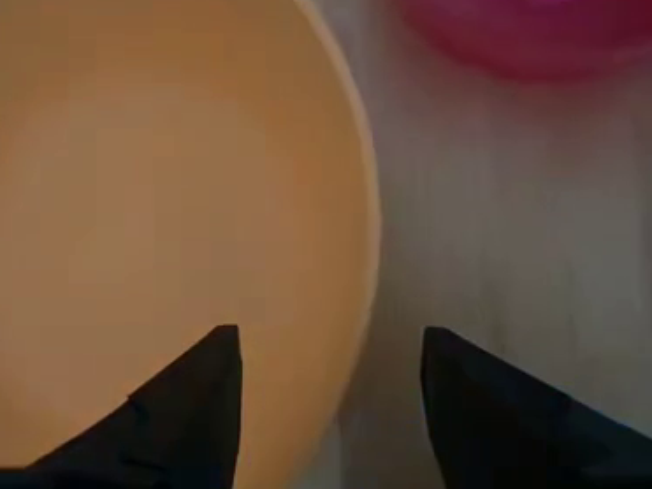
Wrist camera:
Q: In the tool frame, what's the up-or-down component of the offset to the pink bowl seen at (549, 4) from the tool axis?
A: A correction of 2.5 inches up.
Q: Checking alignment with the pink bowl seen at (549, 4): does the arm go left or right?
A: That's right.
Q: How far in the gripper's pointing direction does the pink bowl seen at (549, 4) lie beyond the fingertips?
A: Roughly 3.3 inches ahead of the tips.
